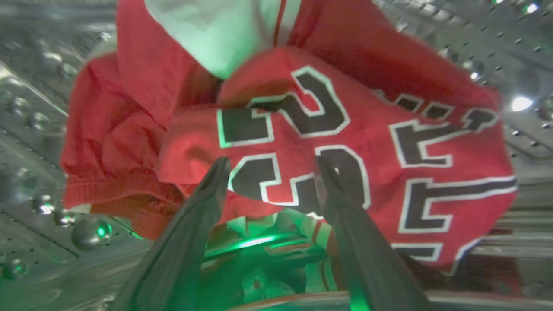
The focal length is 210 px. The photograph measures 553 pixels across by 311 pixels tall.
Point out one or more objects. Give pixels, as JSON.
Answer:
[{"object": "washing machine", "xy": [39, 143]}, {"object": "clothes", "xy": [303, 107]}]

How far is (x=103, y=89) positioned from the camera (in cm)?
15.3

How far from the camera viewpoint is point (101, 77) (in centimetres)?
15.0

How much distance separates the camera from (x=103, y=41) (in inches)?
6.45

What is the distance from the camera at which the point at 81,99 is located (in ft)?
0.48
